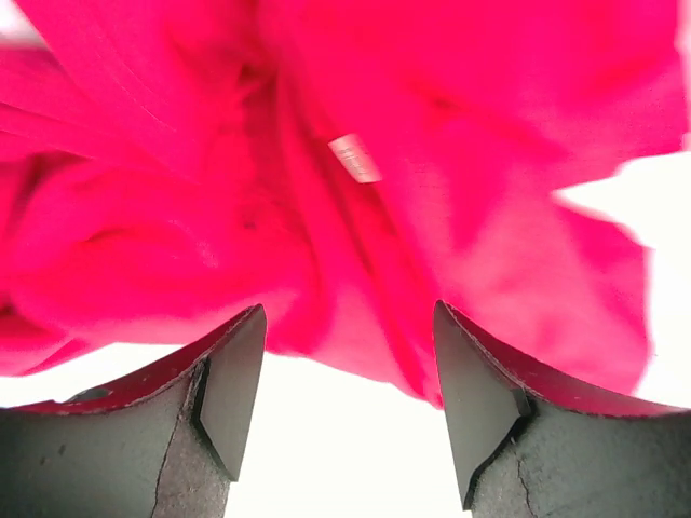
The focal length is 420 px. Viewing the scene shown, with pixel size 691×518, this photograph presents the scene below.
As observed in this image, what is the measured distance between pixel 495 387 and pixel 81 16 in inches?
6.94

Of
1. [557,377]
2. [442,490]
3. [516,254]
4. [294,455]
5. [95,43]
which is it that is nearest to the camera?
[557,377]

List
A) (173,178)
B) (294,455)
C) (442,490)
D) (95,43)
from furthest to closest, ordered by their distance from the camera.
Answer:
1. (442,490)
2. (294,455)
3. (173,178)
4. (95,43)

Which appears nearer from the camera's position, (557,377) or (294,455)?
(557,377)

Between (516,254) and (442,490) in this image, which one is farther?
(442,490)

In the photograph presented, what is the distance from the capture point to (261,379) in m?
0.25

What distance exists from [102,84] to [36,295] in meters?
0.09

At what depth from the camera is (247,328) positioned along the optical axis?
0.12 m

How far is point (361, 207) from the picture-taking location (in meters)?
0.21

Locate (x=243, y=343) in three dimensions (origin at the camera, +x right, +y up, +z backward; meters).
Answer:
(-0.030, -0.023, -0.119)

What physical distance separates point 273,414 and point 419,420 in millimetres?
104

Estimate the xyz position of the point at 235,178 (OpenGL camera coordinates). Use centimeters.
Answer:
(-5.4, 3.9, -19.9)

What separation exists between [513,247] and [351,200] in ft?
0.30

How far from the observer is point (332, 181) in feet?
0.66

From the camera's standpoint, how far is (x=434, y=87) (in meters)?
0.19

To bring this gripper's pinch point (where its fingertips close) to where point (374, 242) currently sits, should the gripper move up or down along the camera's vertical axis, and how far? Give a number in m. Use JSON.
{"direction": "up", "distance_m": 0.028}

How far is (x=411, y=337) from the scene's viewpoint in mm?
224

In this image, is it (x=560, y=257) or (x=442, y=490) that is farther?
(x=442, y=490)

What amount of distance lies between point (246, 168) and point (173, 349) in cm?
10.7

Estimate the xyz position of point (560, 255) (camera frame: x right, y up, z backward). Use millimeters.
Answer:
(119, 3, -238)

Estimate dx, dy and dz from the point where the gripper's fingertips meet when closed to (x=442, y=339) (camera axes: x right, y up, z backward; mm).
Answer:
(31, -7, 14)

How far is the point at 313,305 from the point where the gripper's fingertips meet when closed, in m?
0.07

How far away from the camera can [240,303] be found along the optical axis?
0.20 metres

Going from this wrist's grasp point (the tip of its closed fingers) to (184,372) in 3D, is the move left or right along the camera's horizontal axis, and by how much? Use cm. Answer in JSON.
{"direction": "left", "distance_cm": 3.3}

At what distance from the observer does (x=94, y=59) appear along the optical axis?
0.15 meters

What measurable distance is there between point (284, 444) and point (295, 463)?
0.072ft

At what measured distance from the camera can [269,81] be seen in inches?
7.23
